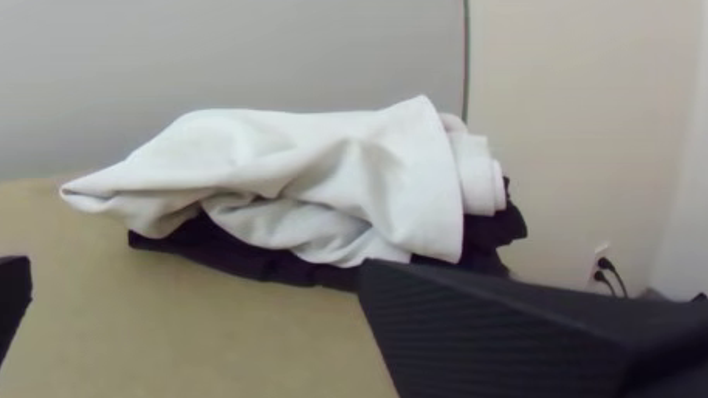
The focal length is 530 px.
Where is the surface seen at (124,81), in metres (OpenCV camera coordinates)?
(-0.253, -0.131, 0.542)

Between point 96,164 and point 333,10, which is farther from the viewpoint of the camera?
point 333,10

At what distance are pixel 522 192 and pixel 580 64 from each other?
26.6 cm

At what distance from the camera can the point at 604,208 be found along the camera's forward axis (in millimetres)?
1174

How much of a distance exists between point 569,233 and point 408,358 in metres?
1.130

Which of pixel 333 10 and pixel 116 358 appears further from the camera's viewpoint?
pixel 333 10

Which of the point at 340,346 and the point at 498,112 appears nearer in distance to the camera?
the point at 340,346

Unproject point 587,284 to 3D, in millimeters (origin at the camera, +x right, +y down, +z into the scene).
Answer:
(613, 225, 1269)

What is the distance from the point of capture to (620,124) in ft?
3.589

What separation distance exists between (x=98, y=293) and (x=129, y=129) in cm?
30.1

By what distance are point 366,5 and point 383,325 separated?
62.2cm

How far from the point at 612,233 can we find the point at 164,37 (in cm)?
115.6

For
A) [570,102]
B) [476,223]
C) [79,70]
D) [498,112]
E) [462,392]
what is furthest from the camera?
[570,102]

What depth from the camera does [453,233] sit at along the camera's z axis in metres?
0.300

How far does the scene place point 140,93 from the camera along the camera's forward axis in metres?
0.557

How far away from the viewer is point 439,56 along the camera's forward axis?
0.755 meters

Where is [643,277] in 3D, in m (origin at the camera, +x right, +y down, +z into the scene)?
(0.939, 0.266, 1.501)

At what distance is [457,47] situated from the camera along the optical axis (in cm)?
76.8

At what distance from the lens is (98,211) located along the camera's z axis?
302 millimetres

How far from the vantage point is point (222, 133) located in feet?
1.157

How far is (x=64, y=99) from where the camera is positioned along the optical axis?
0.514m

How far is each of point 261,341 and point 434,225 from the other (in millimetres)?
117

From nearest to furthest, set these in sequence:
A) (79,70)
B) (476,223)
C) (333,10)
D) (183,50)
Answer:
(476,223) → (79,70) → (183,50) → (333,10)
